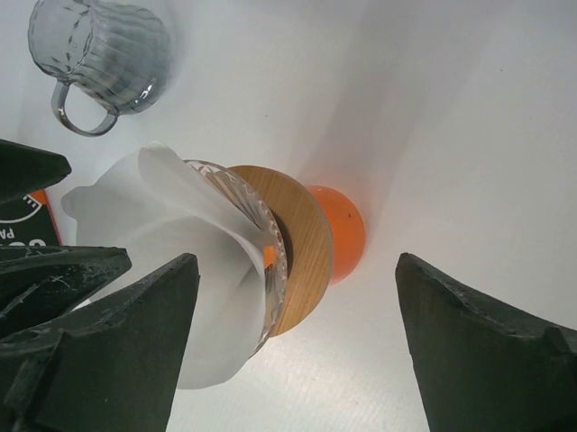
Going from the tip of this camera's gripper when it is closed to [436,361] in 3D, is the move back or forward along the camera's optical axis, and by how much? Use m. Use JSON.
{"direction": "back", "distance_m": 0.045}

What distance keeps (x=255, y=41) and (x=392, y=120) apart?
0.154 meters

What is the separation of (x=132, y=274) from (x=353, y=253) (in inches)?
7.54

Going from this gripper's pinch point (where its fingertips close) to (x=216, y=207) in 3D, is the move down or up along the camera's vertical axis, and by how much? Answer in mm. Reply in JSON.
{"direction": "up", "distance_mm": 20}

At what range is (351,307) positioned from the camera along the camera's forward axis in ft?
1.125

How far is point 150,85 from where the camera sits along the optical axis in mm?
387

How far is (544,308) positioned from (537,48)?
0.197 m

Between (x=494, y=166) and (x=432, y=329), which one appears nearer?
(x=432, y=329)

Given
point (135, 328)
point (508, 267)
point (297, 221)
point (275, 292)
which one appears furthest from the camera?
point (508, 267)

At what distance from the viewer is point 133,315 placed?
0.092 meters

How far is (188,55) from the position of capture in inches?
15.77

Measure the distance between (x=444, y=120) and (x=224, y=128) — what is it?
0.675 feet

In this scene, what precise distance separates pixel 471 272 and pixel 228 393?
0.262m

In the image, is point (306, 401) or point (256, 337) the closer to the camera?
point (256, 337)

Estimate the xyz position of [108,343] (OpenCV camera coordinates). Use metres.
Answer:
(-0.036, 0.026, 0.080)

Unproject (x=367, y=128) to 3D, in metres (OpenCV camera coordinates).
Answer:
(0.068, -0.076, 0.333)

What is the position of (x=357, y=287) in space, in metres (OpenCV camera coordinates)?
(0.061, 0.063, 0.341)

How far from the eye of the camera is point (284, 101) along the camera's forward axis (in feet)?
1.188

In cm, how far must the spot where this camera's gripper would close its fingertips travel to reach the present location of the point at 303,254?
6.2

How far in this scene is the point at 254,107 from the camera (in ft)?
1.226

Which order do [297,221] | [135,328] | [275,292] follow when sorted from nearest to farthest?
1. [135,328]
2. [275,292]
3. [297,221]

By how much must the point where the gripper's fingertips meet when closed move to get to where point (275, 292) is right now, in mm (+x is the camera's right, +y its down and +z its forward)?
(-9, 14, 8)

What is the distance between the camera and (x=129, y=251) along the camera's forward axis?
7.30 inches

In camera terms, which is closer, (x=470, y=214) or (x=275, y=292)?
(x=275, y=292)

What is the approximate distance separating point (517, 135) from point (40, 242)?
49.9 cm

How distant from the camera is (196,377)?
0.539 ft

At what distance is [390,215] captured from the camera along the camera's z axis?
1.077 feet
